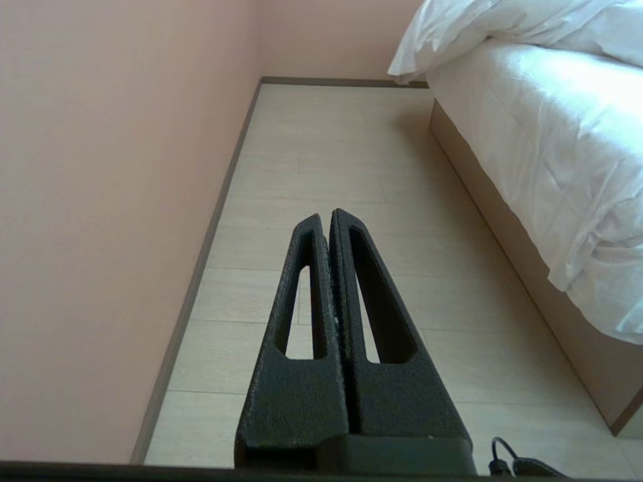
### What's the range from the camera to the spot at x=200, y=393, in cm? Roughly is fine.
The depth of the spot at x=200, y=393 is 83 centimetres.

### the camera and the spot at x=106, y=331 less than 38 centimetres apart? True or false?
False.

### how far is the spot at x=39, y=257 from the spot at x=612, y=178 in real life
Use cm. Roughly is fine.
The spot at x=612, y=178 and the spot at x=39, y=257 are 70 centimetres apart.

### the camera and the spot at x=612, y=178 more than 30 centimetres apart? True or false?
True.

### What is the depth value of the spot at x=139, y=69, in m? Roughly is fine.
The camera is separated from the spot at x=139, y=69 by 0.65 metres.

